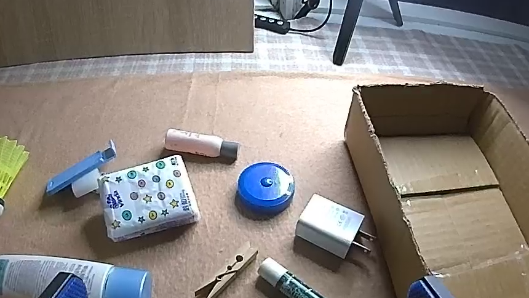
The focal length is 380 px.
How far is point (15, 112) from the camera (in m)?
0.42
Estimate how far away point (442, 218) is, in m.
0.31
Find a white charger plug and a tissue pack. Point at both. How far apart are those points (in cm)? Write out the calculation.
White charger plug: at (330, 223), depth ≈ 28.8 cm
Tissue pack: at (148, 200), depth ≈ 29.4 cm
Difference across the image ≈ 14.4 cm
Depth difference = 29.4 - 28.8 = 0.6 cm
Total distance = sqrt(difference across the image^2 + depth difference^2) = sqrt(14.4^2 + 0.6^2) = 14.4 cm
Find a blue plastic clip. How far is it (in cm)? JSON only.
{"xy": [77, 167], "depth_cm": 33.4}
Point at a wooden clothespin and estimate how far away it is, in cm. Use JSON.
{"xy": [226, 274], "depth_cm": 27.5}
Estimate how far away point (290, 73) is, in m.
0.45
